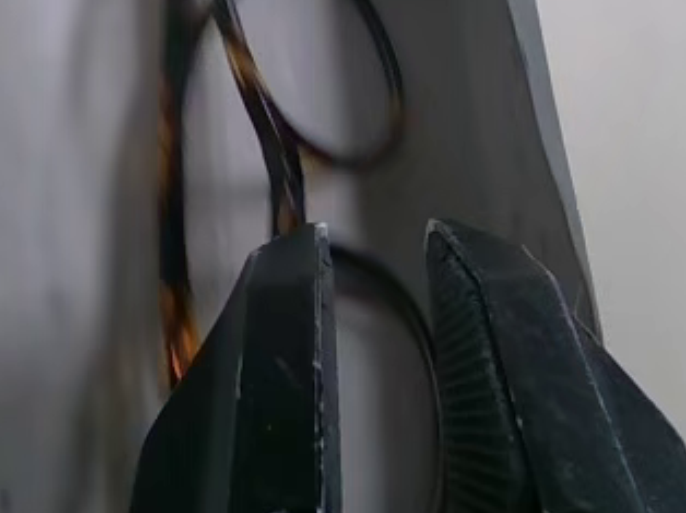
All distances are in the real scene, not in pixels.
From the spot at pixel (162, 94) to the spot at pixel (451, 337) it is 8cm.
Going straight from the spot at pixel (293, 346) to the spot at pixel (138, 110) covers 9cm.
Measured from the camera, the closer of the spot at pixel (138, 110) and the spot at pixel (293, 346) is the spot at pixel (293, 346).
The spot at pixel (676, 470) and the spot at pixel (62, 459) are 9cm apart.
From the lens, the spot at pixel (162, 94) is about 15cm away.
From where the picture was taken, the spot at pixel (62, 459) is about 12cm away.
